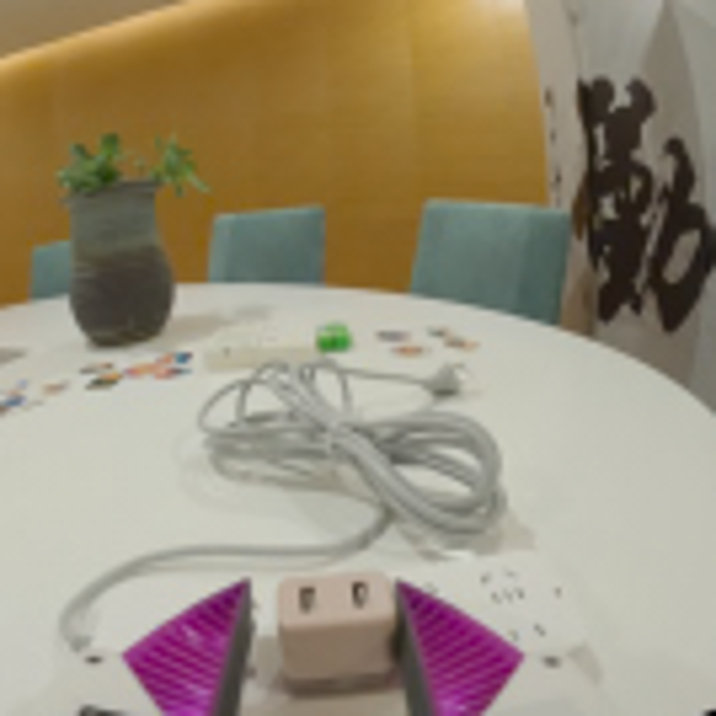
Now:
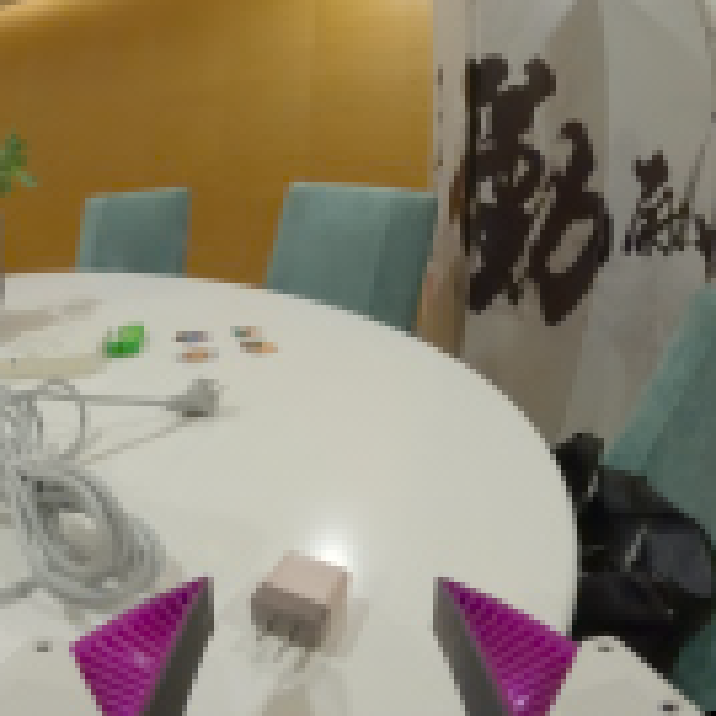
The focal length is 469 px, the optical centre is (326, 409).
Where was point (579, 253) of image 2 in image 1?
[689, 264]
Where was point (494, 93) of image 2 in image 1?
[605, 114]
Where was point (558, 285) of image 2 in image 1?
[673, 295]
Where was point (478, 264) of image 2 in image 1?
[605, 277]
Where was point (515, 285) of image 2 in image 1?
[638, 296]
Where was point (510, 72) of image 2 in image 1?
[616, 93]
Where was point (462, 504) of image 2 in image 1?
[682, 456]
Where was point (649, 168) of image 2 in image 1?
out of view
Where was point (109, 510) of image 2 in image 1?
[491, 444]
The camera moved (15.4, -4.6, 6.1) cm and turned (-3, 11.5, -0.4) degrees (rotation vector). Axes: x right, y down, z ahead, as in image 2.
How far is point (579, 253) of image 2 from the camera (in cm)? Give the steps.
Match in image 1: (689, 264)
Lens distortion: too large to triangulate
Depth by eye: about 116.5 cm
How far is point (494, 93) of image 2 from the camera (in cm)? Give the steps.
Match in image 1: (605, 114)
Lens distortion: too large to triangulate
Depth by eye: about 95.4 cm
